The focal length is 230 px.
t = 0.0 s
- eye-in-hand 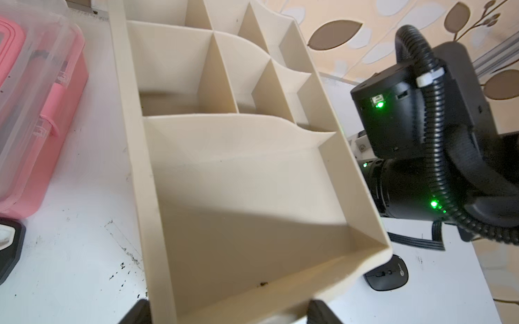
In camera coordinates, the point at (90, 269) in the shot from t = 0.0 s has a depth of 0.276 metres.
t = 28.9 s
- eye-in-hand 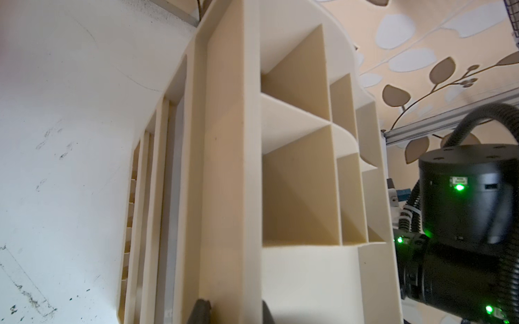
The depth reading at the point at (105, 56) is 0.319 metres.
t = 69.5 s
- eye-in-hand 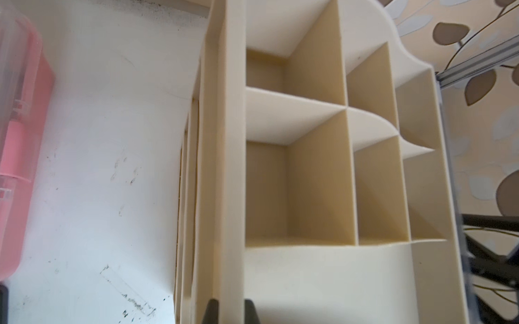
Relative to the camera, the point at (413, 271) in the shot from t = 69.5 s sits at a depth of 0.187 metres.
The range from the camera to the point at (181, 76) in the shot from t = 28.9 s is 0.138 metres.
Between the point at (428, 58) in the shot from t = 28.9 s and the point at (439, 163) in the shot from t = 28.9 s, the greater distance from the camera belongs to the point at (428, 58) in the shot from t = 28.9 s.
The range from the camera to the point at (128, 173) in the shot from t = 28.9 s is 0.301 metres.
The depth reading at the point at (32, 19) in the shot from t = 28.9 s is 0.274 metres.
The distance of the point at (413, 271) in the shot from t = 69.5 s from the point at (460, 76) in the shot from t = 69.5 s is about 0.748 metres.
